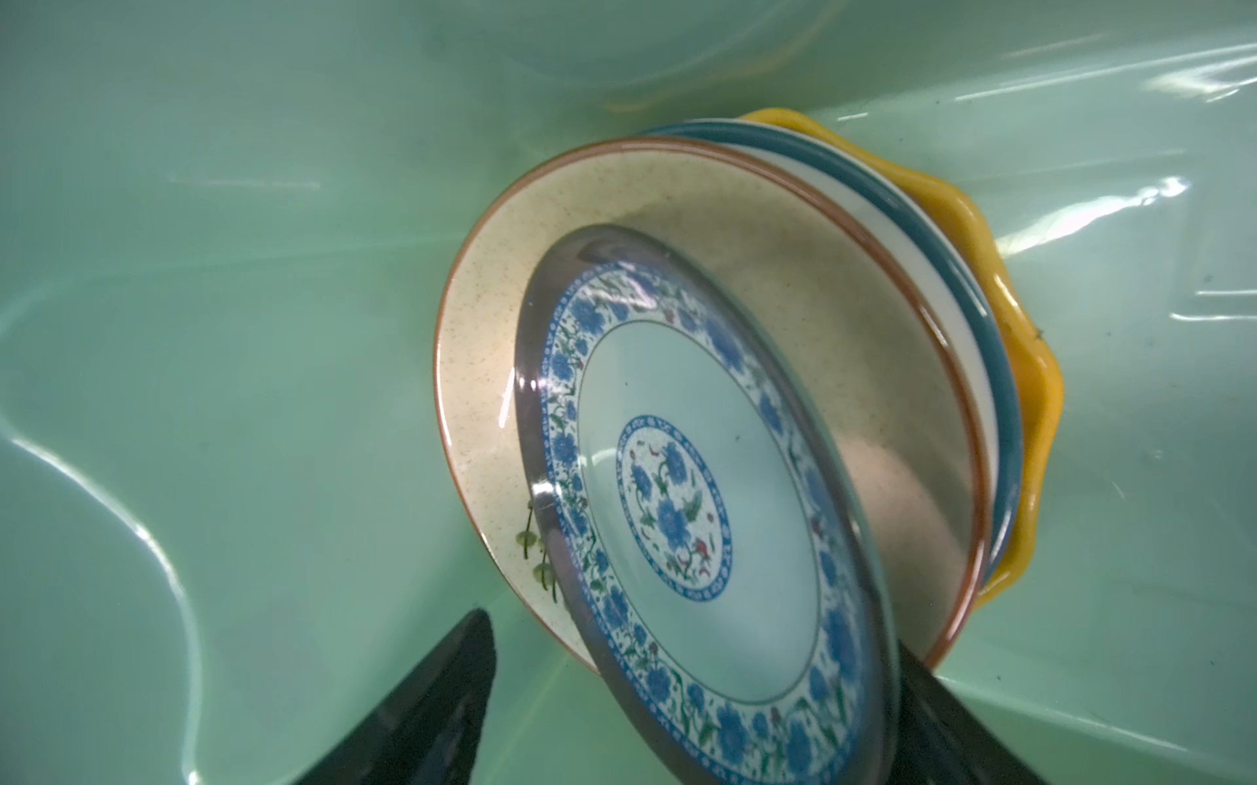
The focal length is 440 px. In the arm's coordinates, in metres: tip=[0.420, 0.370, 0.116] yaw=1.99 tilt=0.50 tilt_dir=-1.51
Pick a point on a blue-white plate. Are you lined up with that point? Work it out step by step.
Blue-white plate: at (679, 516)
Going straight down, the gripper lands at: (714, 534)
Error right in the picture ≈ -0.015 m
Error up in the picture ≈ -0.004 m
Picture right, in the arm's axes = (cos(yaw), sin(yaw)) = (cos(1.99), sin(1.99)) = (-0.407, 0.913)
Picture up, in the arm's axes = (-sin(yaw), cos(yaw)) = (-0.913, -0.407)
Move = error right × picture right + error up × picture up = -0.015 × (-0.407, 0.913) + (-0.004) × (-0.913, -0.407) = (0.010, -0.012) m
Target = tip + move = (0.420, 0.370) + (0.010, -0.012) = (0.430, 0.358) m
Length of the move = √(0.010² + (-0.012)²) = 0.016 m
Lined up (within 0.02 m)? 0.016 < 0.02, so yes
